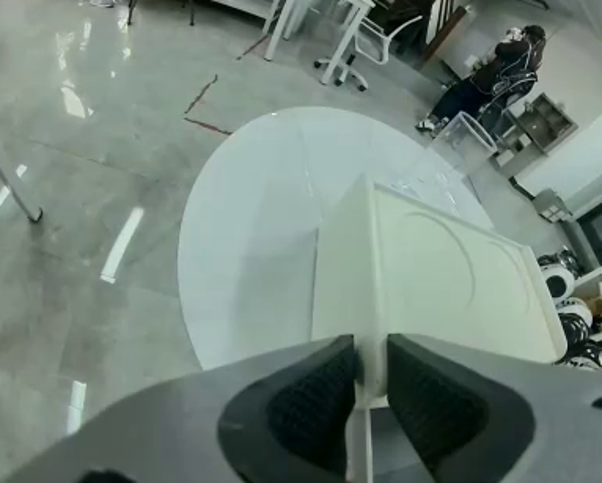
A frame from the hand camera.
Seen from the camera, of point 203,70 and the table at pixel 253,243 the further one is point 203,70.
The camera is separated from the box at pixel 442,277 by 13 cm.
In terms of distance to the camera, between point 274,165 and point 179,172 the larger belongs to point 179,172.
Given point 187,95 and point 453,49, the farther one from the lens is point 453,49.
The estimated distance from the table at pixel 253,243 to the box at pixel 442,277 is 15 cm.
